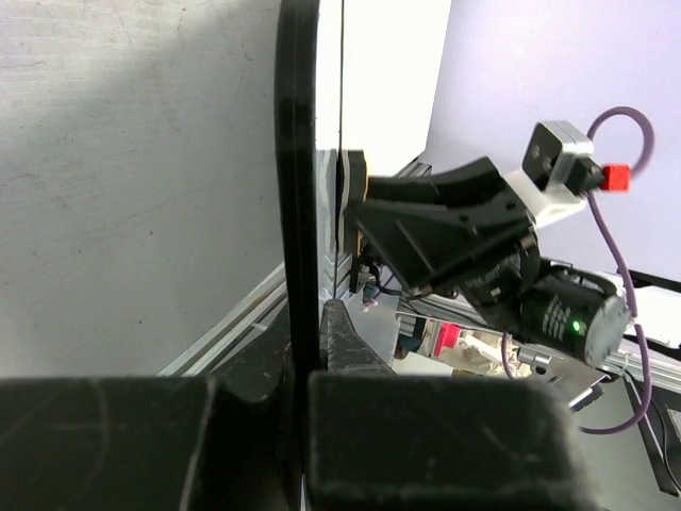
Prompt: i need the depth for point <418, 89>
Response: The depth is 592 mm.

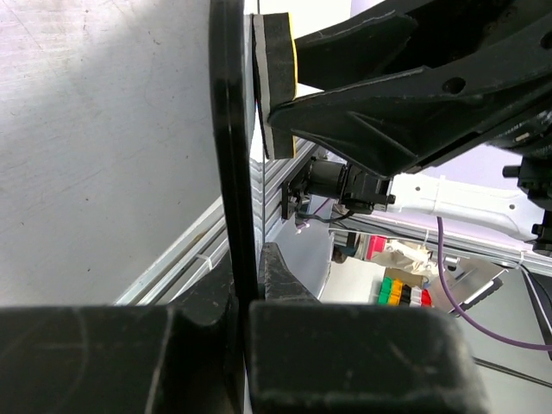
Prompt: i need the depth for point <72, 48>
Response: The depth is 167 mm.

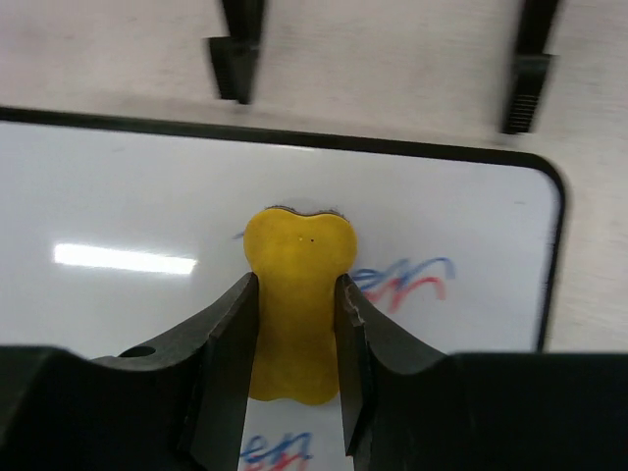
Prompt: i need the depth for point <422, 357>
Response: The depth is 73 mm.

